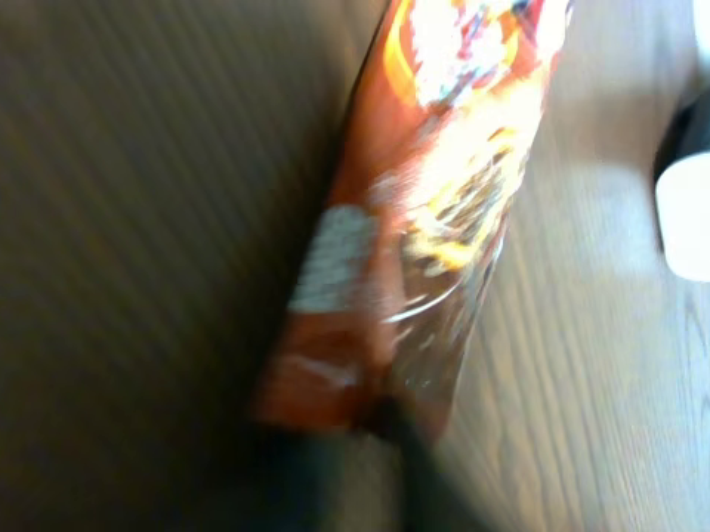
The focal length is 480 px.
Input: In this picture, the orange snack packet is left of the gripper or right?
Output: right
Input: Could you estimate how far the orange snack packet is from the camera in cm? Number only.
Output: 9.2
